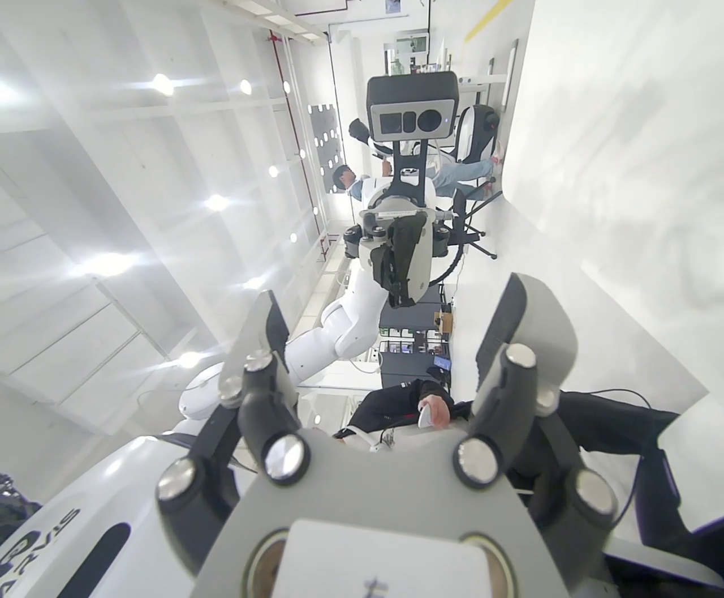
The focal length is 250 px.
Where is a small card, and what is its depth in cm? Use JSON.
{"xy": [328, 559], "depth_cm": 4.4}
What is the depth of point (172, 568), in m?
0.254
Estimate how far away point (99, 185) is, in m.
3.009
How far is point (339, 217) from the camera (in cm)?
689.1
